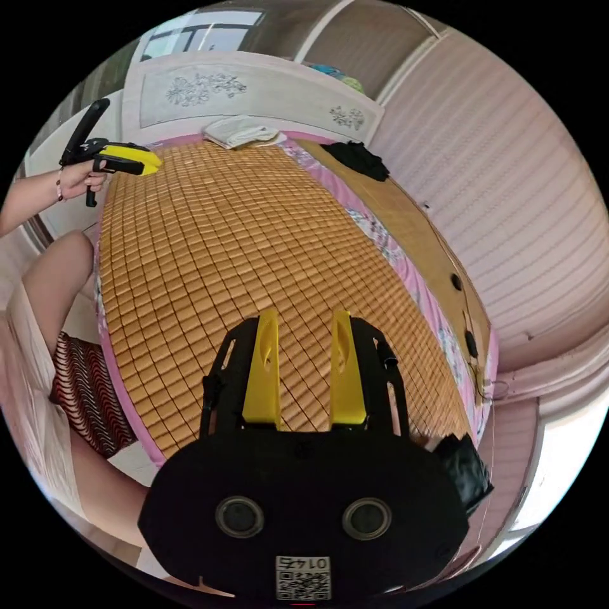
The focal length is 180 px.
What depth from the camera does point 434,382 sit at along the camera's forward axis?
50.1cm

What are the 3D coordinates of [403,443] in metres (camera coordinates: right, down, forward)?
(0.032, 0.043, 0.043)

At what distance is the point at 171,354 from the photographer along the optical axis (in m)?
0.27

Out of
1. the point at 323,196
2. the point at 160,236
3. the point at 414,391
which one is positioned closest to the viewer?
the point at 160,236

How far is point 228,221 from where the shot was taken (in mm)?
421

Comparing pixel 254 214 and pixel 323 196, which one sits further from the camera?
pixel 323 196

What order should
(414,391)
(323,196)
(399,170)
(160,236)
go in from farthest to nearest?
1. (399,170)
2. (323,196)
3. (414,391)
4. (160,236)

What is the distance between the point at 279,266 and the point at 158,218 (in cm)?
37.3

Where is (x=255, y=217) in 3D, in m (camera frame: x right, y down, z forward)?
(-0.147, -0.274, 0.463)

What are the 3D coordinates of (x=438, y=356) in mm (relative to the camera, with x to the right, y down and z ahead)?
(501, 171, 556)

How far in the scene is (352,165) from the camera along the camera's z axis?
939 millimetres

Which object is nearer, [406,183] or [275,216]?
[275,216]

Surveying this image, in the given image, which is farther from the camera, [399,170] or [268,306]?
[399,170]

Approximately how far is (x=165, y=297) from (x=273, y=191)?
48.8cm

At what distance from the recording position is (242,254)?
0.41 m

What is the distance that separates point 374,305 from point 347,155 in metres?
1.18

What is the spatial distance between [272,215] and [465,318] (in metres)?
1.14

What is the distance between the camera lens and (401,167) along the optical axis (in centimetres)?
113.9

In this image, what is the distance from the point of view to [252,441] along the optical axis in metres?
0.04

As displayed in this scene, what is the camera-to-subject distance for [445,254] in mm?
1014

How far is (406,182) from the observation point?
119.3 centimetres

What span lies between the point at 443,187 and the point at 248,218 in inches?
62.83

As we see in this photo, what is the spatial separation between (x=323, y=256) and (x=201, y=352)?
0.40 metres
